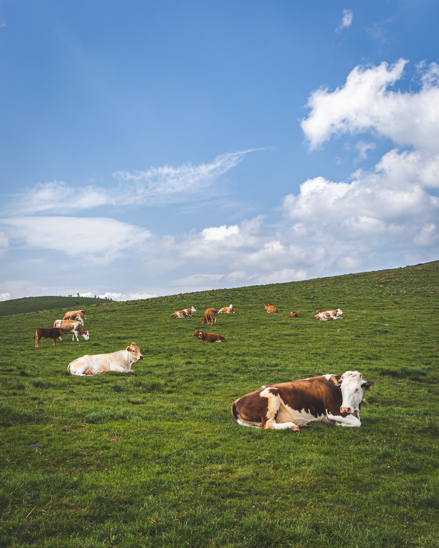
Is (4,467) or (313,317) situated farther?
(313,317)

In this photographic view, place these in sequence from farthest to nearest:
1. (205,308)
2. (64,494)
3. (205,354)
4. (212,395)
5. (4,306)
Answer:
1. (4,306)
2. (205,308)
3. (205,354)
4. (212,395)
5. (64,494)

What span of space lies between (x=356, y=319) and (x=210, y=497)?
27.9 m

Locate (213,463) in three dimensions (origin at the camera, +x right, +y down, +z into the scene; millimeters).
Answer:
(-102, 3391, 6562)

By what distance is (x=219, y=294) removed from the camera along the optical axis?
4897cm

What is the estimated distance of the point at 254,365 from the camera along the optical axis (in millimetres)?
17547

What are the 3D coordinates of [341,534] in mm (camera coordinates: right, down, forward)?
(1511, 3223, 4531)

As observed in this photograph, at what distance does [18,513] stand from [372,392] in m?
11.7

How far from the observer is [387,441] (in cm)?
783

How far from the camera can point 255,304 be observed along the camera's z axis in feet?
132

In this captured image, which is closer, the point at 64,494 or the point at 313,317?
the point at 64,494

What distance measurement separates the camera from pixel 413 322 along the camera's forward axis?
2833 centimetres

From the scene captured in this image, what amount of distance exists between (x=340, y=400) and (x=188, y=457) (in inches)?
170

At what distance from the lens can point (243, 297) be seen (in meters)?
45.4

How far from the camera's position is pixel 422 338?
77.6 feet

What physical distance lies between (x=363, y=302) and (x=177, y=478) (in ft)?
120

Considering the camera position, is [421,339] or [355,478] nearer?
[355,478]

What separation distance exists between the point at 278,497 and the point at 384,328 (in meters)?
23.9

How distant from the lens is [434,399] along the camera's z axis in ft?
41.8

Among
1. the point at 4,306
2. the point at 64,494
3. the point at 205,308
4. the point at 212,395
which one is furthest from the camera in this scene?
the point at 4,306

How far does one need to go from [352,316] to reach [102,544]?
1215 inches

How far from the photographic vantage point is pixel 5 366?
53.5 feet

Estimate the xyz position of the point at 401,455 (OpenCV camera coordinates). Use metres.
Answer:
(3.49, 3.48, 7.04)
